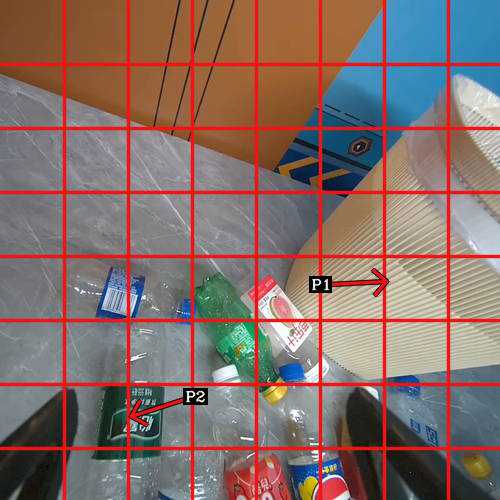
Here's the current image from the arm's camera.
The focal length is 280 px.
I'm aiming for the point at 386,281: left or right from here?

Right.

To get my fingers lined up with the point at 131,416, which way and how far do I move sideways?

7.3 cm to the left.

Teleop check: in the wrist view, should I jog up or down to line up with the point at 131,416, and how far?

15.6 cm down.

